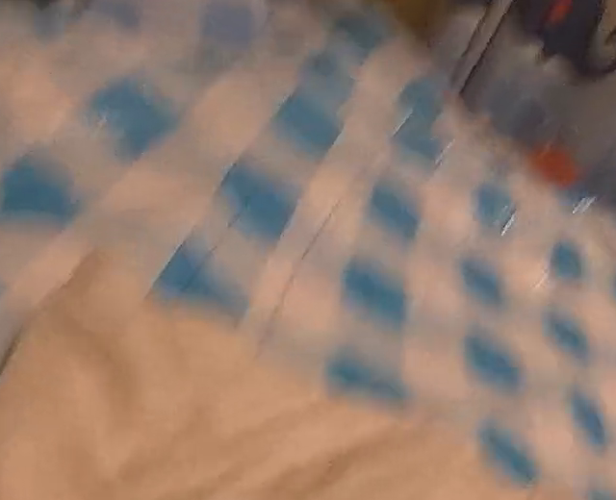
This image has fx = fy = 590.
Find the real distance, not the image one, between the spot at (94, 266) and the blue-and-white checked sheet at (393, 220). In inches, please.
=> around 11.6 in
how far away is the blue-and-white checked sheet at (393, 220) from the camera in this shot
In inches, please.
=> around 19.5 in
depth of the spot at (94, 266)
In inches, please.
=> around 10.0 in
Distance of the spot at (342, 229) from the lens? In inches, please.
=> around 17.4 in
